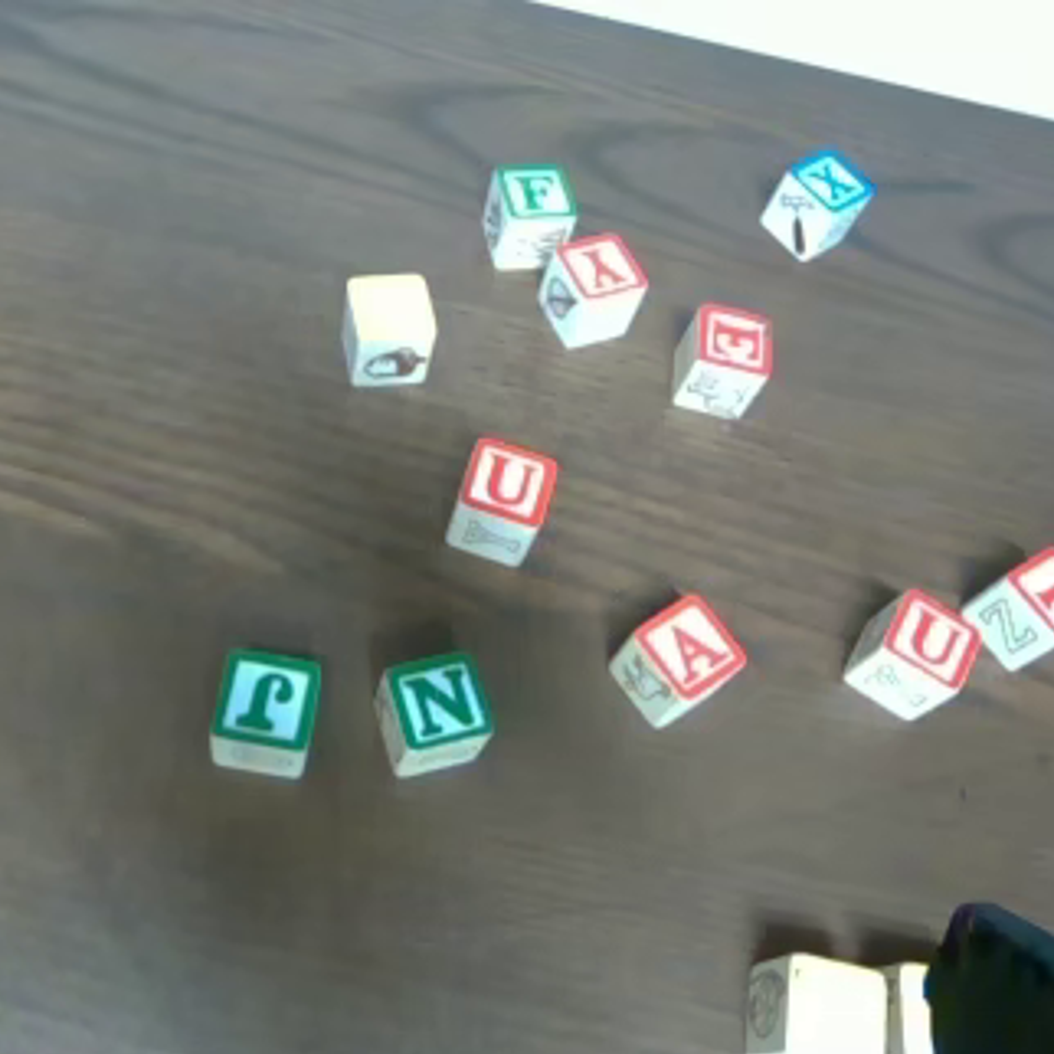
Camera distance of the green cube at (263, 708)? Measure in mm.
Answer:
~330 mm.
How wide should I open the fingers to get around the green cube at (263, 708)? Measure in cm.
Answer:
~3.0 cm.
